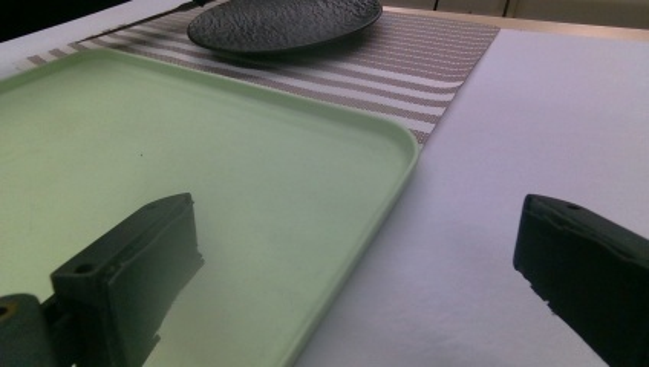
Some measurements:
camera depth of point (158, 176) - 203 mm.
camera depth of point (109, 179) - 205 mm.
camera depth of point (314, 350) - 127 mm.
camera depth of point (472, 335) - 126 mm.
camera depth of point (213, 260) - 157 mm.
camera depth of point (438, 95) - 249 mm.
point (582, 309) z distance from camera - 72 mm.
